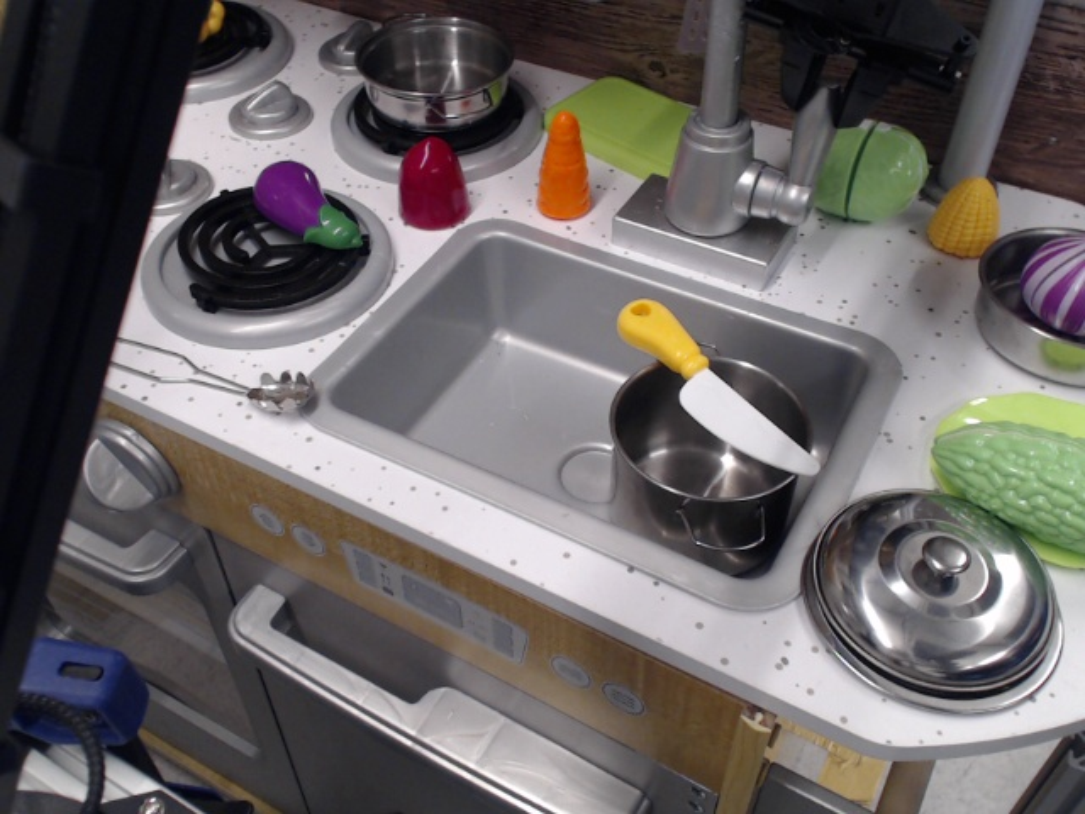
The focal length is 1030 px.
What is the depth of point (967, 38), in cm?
44.9
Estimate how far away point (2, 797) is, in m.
0.20
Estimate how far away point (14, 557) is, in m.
0.18
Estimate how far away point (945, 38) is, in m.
0.45
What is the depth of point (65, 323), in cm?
16.9
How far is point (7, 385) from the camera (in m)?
0.17
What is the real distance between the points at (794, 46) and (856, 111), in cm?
4.8
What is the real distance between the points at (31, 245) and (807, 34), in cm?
40.4
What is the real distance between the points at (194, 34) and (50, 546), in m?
0.10
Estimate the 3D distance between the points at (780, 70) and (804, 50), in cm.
2.3
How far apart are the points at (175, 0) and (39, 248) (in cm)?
4.3
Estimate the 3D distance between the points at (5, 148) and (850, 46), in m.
0.41
